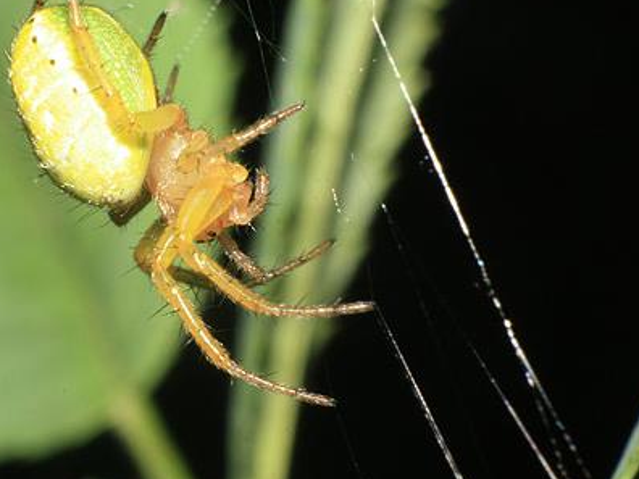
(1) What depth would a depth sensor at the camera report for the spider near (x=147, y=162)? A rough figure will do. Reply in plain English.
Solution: The spider near (x=147, y=162) sits about 4cm away.
